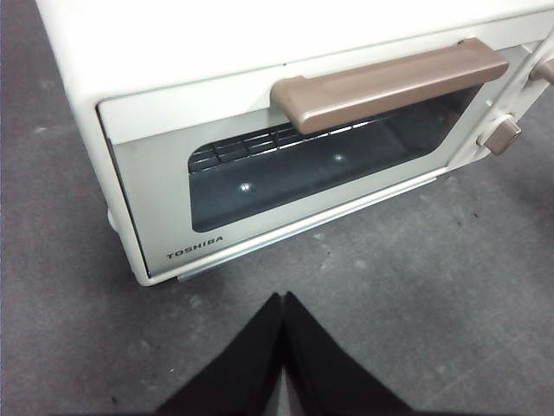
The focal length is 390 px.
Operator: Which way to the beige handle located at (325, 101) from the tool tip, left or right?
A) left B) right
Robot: B
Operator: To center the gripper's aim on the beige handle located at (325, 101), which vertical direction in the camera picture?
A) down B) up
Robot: B
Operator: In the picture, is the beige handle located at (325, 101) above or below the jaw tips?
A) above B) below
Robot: A
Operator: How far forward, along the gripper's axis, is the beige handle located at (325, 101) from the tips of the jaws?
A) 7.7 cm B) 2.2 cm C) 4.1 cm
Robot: A
